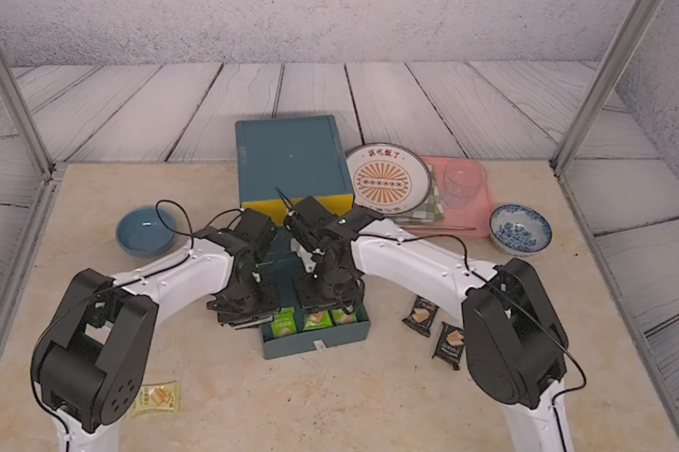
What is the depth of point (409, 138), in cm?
122.8
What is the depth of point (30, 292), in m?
1.040
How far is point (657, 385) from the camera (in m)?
0.951
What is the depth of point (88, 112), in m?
1.168
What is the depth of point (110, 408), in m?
0.516
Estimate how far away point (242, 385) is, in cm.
90.8
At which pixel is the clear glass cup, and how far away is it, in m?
(463, 179), 1.145 m
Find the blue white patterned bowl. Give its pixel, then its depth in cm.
(511, 226), 110.0 cm
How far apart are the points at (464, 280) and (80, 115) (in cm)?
89.8
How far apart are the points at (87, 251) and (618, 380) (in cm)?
99.1
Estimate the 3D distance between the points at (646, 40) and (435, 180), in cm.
44.9
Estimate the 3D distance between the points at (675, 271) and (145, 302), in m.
0.900
